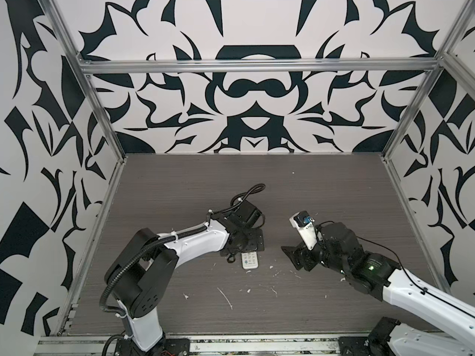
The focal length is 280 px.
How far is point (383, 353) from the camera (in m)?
0.655
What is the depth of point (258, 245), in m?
0.837
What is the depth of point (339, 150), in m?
1.273
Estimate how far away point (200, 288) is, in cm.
87.5
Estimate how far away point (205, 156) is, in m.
1.240
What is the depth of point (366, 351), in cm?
75.2
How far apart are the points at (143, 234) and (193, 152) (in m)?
0.784
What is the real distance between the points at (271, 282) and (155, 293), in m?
0.474
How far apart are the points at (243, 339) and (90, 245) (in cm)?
63.4
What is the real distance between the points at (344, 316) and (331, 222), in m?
0.363
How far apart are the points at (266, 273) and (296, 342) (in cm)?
20.8
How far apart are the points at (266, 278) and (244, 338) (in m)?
0.183
